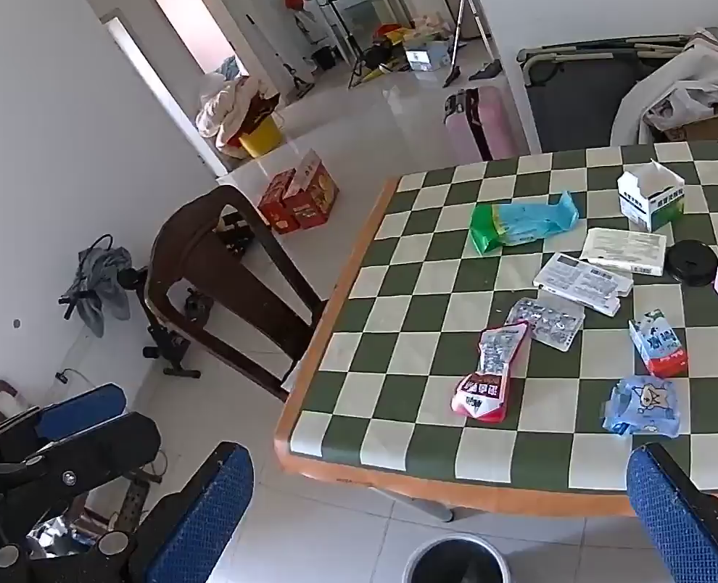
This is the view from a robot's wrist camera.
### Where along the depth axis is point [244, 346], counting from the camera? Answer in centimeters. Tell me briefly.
Point [244, 346] has a depth from the camera of 221.1cm.

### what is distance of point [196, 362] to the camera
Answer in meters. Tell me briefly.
Along the camera's viewing axis, point [196, 362] is 2.340m out.

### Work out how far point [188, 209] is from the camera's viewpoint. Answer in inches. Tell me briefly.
The distance from the camera to point [188, 209] is 44.7in.

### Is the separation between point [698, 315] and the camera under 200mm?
Nope

